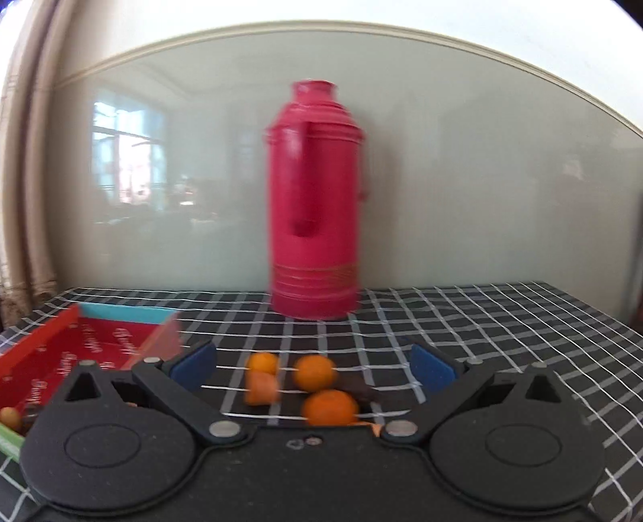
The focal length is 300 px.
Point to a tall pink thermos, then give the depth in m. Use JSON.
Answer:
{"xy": [316, 200], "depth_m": 0.386}

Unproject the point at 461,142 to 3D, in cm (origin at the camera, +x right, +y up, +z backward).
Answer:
(29.5, 26.0, -50.8)

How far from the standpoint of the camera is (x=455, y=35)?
448mm

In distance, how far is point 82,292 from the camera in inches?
19.92

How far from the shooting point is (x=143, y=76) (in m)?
0.459

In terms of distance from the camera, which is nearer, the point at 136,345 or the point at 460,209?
the point at 136,345

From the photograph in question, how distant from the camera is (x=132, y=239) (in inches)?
21.40

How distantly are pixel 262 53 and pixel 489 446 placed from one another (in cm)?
63.5

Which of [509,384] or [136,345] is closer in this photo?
[509,384]

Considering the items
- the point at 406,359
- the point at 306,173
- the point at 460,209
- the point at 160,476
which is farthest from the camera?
the point at 460,209

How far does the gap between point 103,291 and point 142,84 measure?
17.81 inches

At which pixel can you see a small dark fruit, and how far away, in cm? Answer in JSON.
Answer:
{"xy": [364, 392], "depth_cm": 23.6}

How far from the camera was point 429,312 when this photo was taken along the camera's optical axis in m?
0.447

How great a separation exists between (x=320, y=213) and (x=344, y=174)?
0.064 metres

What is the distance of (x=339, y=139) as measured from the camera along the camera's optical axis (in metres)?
0.374

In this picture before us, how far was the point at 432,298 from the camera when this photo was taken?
1.640 ft

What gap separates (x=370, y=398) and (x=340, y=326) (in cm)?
17.8

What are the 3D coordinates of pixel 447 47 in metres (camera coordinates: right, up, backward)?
(0.282, 0.475, -0.453)

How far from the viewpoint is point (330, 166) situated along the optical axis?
0.379 meters
